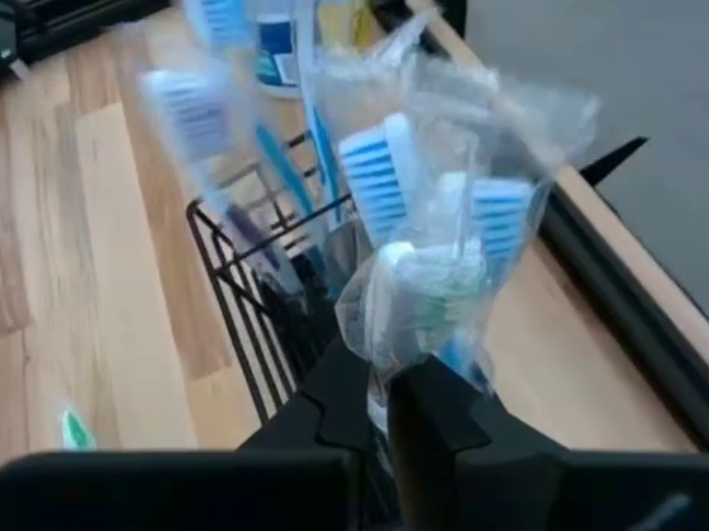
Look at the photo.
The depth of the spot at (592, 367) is 0.258 m.
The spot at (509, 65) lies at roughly 1.557 m from the camera.
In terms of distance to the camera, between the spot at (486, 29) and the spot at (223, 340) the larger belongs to the spot at (486, 29).
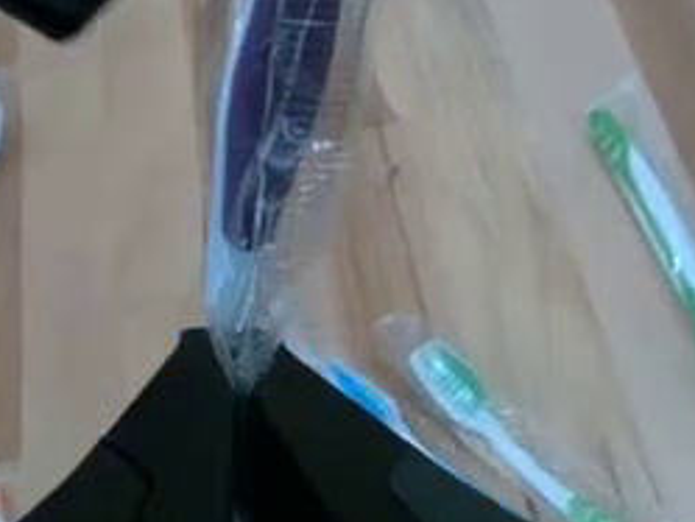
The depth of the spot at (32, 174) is 0.404 m.
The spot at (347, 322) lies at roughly 0.347 m from the camera.
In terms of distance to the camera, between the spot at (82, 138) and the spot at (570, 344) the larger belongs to the spot at (82, 138).
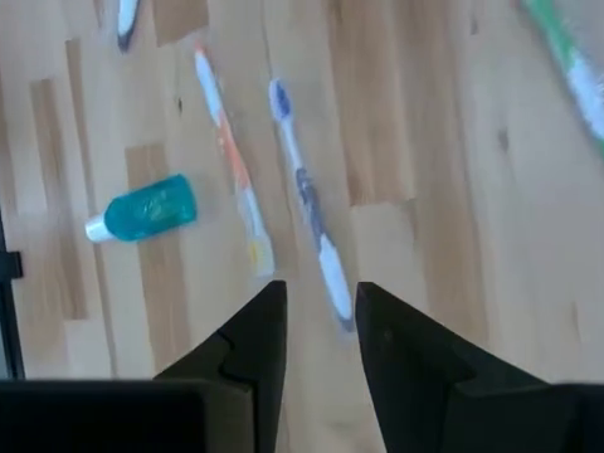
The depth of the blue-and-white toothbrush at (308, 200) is 0.296 m.
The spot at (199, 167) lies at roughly 0.314 m from the camera.
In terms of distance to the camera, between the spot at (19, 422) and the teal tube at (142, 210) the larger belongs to the teal tube at (142, 210).
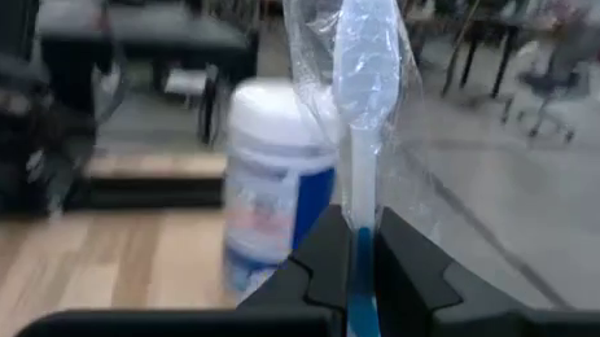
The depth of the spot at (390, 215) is 0.098 m.
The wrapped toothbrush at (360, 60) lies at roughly 0.093 m from the camera.
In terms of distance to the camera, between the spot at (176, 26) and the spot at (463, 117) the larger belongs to the spot at (463, 117).
